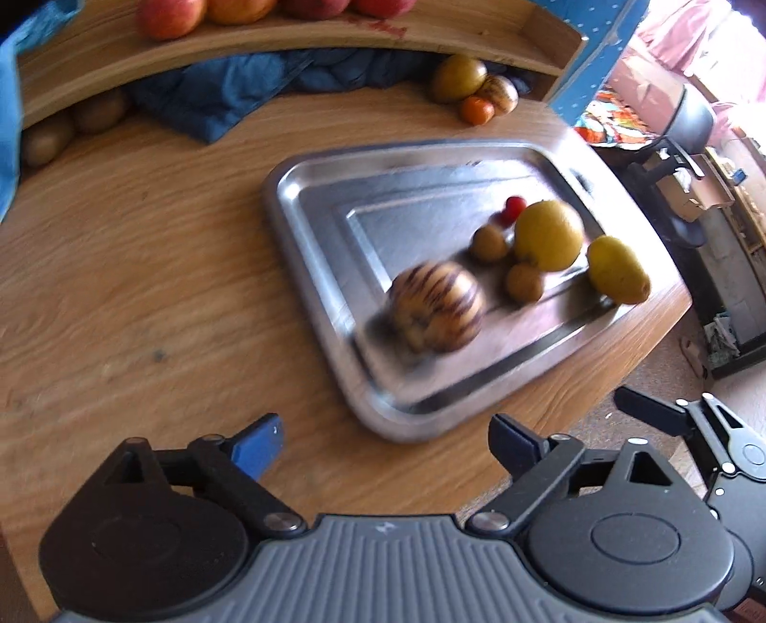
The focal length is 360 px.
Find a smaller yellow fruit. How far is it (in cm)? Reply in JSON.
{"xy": [617, 276], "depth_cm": 23.6}
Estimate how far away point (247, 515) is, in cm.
6.2
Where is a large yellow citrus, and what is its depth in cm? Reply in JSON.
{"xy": [549, 234], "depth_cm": 22.1}
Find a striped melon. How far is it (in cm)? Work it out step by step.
Location: (436, 307)
Edges: (418, 265), (458, 350)
Size in pixels = √((458 - 418)² + (350 - 265)²) = 94 px
Actual size ≈ 4.8 cm
Depth = focal length × actual size / size in pixels = 360 × 4.8 / 94 = 18.4 cm
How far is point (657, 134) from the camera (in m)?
1.518
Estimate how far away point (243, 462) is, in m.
0.101
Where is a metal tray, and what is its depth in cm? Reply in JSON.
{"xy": [307, 248], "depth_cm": 20.5}
